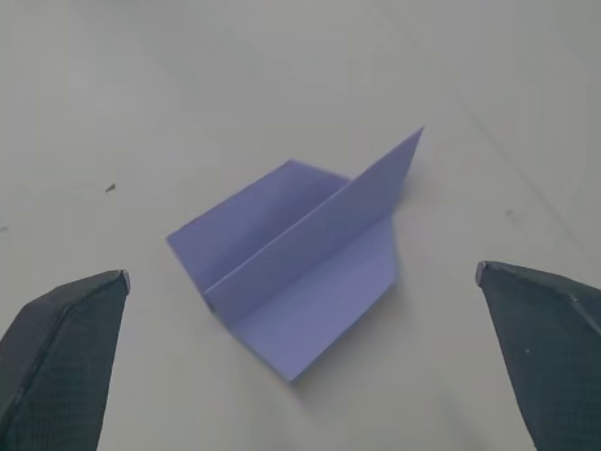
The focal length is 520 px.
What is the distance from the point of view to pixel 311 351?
8.37 inches

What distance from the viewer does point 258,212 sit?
9.73 inches

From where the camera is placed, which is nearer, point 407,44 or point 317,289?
point 317,289

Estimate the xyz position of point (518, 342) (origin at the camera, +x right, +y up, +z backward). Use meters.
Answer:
(0.038, -0.020, -0.092)

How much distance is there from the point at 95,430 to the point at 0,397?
0.028 meters

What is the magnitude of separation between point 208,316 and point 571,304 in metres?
0.180

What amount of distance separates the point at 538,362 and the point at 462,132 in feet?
0.791

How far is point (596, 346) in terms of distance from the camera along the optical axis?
71 mm

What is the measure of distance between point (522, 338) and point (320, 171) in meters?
0.178

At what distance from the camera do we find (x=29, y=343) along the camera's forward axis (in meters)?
0.066

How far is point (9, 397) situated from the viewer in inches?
2.27

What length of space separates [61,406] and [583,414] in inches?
2.85

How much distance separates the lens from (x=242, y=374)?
221mm

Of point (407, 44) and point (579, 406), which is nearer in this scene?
point (579, 406)

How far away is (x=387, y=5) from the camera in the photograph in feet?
1.186

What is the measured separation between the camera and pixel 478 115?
1.031 feet

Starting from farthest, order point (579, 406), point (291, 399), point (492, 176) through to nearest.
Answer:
point (492, 176)
point (291, 399)
point (579, 406)

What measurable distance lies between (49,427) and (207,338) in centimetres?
16.6

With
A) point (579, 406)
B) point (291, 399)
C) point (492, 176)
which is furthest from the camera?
point (492, 176)

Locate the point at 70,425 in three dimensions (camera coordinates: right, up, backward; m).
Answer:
(-0.033, -0.029, -0.071)

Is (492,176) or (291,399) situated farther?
(492,176)

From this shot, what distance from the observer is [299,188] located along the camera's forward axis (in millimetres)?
255

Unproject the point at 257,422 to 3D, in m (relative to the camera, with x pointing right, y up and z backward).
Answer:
(-0.018, -0.081, -0.210)
